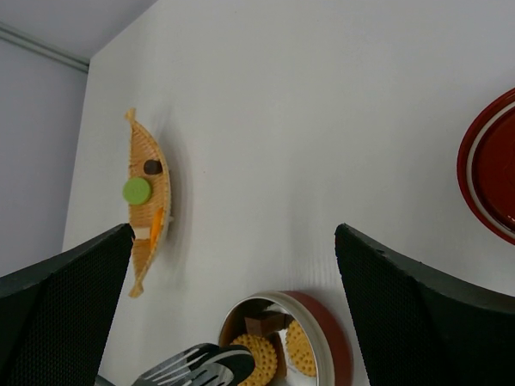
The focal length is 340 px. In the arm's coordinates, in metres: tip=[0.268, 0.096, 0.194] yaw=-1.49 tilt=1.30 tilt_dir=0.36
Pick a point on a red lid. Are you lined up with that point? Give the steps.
Red lid: pixel (487, 150)
Spot straight below the gripper: (391, 256)
Gap right in the image: about 0.080 m
Gap up in the image: about 0.070 m
Image right, in the arm's axes = (cos(yaw), sin(yaw)) = (cos(-1.49), sin(-1.49)) = (0.081, -0.997)
Image up, in the arm's axes = (-sin(yaw), cos(yaw)) = (0.997, 0.081)
Move = gap right * image right + gap up * image up = 0.080 * (0.081, -0.997) + 0.070 * (0.997, 0.081) = (0.076, -0.074) m
New position = tip + move = (0.268, 0.096) + (0.076, -0.074) = (0.344, 0.022) m
Length of the move = sqrt(0.076^2 + (-0.074)^2) = 0.106 m
Lined up (within 0.02 m)? 0.106 >= 0.02, so no
